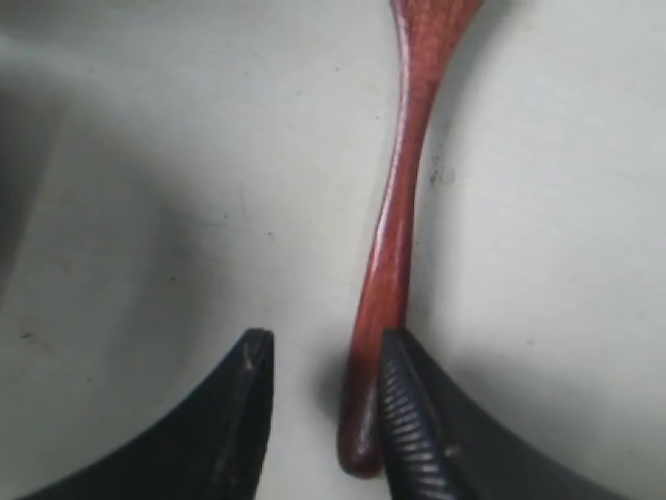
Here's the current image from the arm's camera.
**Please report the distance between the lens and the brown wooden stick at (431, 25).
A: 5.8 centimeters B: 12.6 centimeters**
B

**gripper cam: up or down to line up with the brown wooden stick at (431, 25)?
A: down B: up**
B

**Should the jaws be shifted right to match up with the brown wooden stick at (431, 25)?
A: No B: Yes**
B

